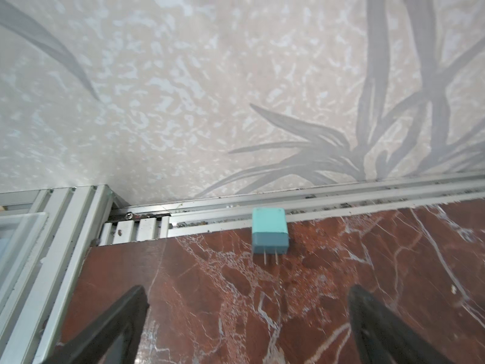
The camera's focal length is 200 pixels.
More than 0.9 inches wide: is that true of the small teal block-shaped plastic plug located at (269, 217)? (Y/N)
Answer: Y
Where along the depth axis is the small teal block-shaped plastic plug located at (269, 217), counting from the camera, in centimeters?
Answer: 24.4 centimeters
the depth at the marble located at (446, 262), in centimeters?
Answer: 24.4 centimeters
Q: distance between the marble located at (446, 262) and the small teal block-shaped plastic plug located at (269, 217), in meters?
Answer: 0.218 meters
